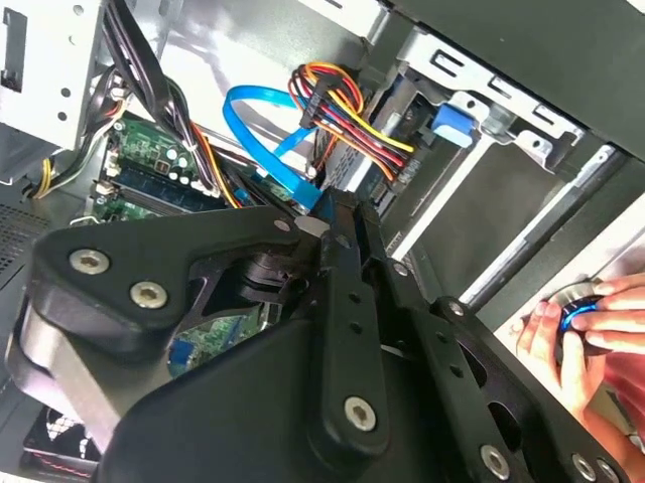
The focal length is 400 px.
The camera sees the surface at (285, 238) at a depth of 109 mm.
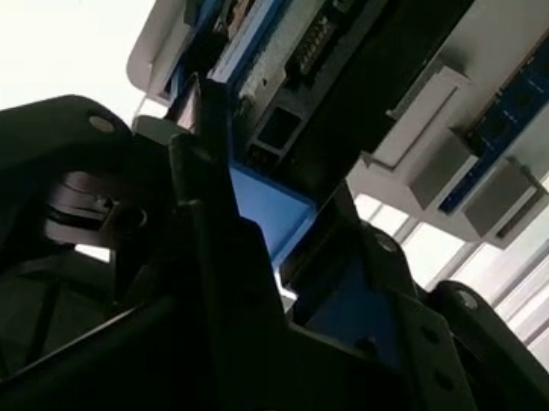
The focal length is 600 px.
The camera sees the surface at (194, 149) at a depth of 116 mm.
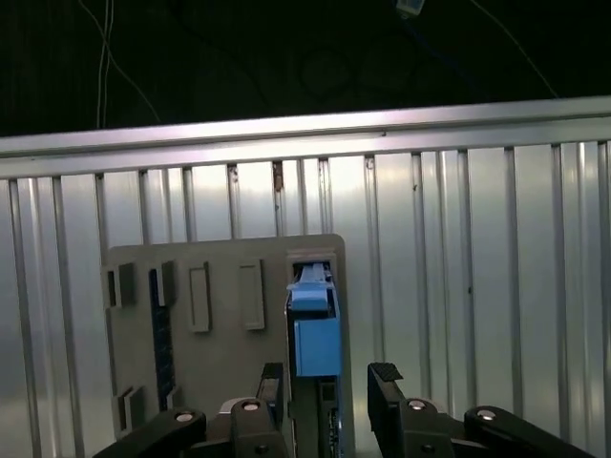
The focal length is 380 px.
The camera sees the surface at (430, 37) at a depth of 1127 mm.
